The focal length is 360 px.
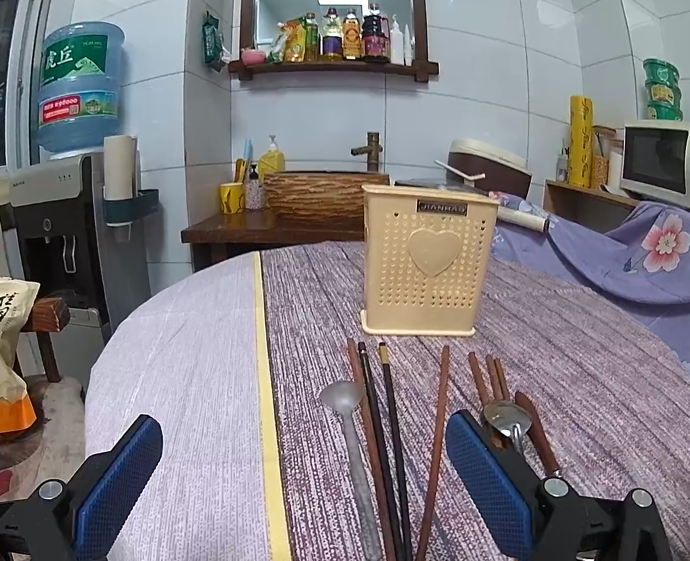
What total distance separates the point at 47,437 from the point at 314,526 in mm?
374

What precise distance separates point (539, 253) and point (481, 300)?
471mm

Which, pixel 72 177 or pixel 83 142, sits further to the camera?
pixel 83 142

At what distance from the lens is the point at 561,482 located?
64mm

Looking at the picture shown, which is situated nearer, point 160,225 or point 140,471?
point 140,471

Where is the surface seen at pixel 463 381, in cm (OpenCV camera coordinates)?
(11.1, 9.1, 30.5)

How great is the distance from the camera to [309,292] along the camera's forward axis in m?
0.497

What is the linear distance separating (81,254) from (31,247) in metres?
0.213

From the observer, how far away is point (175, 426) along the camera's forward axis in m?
0.226

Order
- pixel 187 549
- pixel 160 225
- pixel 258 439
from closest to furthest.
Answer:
pixel 187 549
pixel 258 439
pixel 160 225

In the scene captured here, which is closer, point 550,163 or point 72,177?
point 72,177

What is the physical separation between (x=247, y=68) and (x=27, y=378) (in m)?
1.204

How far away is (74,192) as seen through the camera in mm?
657

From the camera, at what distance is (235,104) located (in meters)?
1.225

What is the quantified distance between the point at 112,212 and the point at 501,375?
2.936 feet

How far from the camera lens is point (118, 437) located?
204mm

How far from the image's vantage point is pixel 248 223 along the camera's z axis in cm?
99.4

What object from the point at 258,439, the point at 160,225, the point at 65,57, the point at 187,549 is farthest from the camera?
the point at 160,225

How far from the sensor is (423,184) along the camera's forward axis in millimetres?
933

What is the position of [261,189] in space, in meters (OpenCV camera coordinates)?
(-0.288, -0.323, 1.196)

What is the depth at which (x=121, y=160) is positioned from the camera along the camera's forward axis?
71.0 centimetres

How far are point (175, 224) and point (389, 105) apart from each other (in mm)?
878

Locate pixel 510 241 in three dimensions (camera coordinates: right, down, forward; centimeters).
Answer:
(45.1, -11.1, 88.4)
